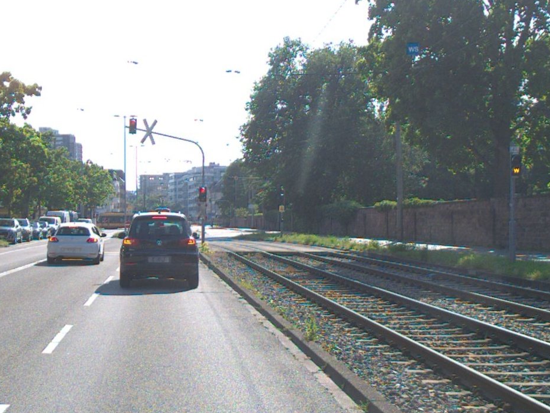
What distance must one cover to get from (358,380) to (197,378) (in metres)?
1.51

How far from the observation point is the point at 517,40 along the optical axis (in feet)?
137

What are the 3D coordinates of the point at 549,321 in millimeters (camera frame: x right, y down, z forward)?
(4129, 1661, 14925)

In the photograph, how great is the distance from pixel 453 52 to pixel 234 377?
103 ft

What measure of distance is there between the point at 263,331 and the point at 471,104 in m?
29.6

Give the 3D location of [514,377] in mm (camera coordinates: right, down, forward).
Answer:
(2428, 1669, 10008)

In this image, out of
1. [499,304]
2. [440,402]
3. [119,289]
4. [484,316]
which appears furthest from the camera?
[119,289]

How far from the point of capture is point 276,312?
1487 cm

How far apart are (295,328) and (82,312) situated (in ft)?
13.4

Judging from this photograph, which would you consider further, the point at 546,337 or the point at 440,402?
the point at 546,337

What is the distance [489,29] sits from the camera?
45.9m

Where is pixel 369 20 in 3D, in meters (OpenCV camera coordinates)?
(4.03, -7.64, 41.96)

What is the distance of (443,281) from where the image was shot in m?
24.2

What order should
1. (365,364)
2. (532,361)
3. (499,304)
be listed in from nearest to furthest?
1. (365,364)
2. (532,361)
3. (499,304)

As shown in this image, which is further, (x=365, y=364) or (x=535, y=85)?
(x=535, y=85)

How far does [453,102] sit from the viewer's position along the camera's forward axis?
4385 centimetres

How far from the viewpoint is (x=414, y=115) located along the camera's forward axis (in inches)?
1640

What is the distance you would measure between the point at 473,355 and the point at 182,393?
4437 mm

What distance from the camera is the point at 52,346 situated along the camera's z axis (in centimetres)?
1103

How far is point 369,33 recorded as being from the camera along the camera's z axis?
4248 centimetres

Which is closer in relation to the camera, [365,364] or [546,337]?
[365,364]

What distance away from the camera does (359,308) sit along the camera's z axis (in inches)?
678

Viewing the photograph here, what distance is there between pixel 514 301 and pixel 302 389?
11.0m
